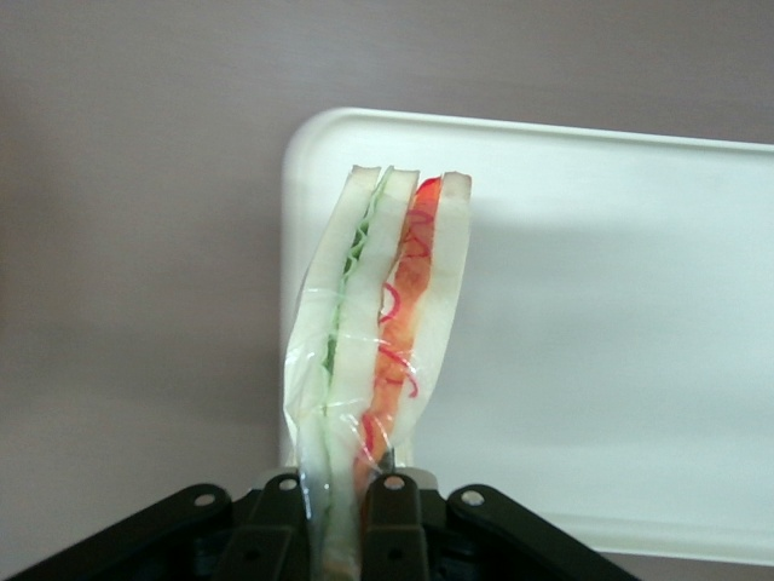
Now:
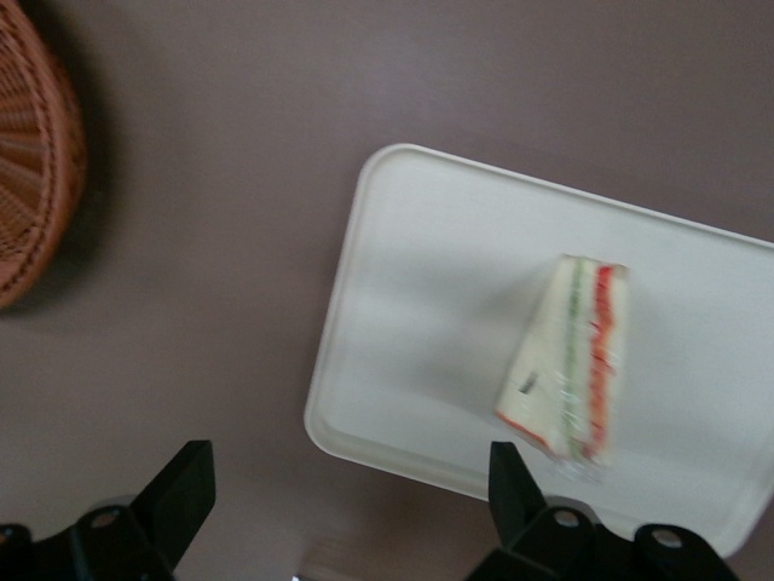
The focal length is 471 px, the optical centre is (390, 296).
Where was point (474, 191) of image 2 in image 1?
[448, 158]
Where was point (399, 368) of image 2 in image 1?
hidden
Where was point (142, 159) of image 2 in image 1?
out of view
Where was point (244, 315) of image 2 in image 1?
[179, 378]
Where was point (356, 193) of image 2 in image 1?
[288, 190]
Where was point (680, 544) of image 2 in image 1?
on the gripper
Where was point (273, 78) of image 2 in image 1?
[138, 50]
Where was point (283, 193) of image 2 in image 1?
[191, 209]
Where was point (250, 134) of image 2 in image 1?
[127, 137]
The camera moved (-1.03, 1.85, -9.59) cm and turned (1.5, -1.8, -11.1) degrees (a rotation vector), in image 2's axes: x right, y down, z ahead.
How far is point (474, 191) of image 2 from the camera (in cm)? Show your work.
Same point in image 1: (448, 158)
Lens distortion: small
Corrected for the turn = (448, 158) rotated by (-1.5, 1.8, 11.1) degrees = (487, 186)
Shift in x = 487 − 474 = 13 px
Pixels from centre = 487 − 390 = 97 px
Depth = (focal length × move right − pixels from centre × move ahead) / shift = (471 × (-1.03) − 97 × (-9.59)) / 13 = (-485.13 − (-930.23)) / 13 = 445.1 / 13 = 34.2 cm
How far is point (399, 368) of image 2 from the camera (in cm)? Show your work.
Same point in image 1: hidden, so can't triangulate
Depth ≈ 39.1 cm
